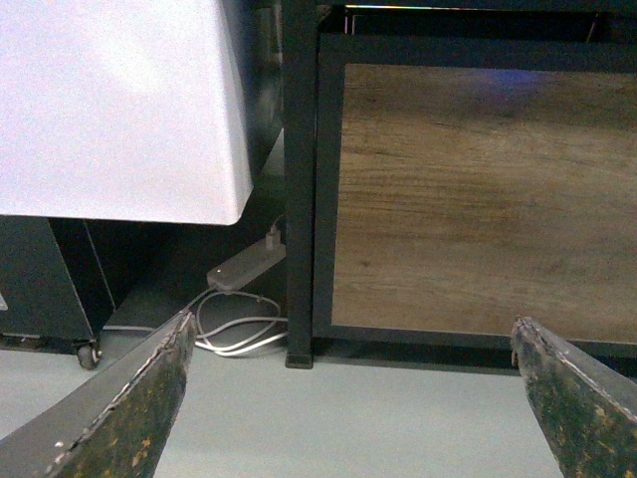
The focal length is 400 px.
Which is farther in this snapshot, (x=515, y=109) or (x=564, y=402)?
(x=515, y=109)

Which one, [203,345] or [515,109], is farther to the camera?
[203,345]

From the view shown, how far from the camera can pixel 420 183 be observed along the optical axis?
0.513 metres

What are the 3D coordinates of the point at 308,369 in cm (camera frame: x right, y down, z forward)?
(-1.8, 23.8, 74.4)

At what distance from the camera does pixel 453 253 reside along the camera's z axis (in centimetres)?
56.5

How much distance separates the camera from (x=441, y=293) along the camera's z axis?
1.998 feet

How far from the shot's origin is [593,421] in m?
0.074

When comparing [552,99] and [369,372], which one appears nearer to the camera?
[552,99]

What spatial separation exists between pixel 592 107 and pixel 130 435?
545mm

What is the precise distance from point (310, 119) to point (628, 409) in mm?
453

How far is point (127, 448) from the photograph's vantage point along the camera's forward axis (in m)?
0.071

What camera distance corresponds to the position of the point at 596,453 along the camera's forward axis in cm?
7.3

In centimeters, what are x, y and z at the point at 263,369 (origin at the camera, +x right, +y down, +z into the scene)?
(-10.3, 23.9, 74.6)

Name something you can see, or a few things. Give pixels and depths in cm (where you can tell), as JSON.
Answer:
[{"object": "black frame leg", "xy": [301, 199]}, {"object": "panel", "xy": [478, 190], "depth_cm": 51.0}, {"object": "dark wheeled cabinet", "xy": [46, 288]}, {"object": "white cloth-covered stand", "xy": [119, 100]}]

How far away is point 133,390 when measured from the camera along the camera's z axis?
0.234 ft

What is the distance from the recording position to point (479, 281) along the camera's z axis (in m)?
0.589

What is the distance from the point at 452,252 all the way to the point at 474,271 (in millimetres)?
49

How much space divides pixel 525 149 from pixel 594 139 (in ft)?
0.257
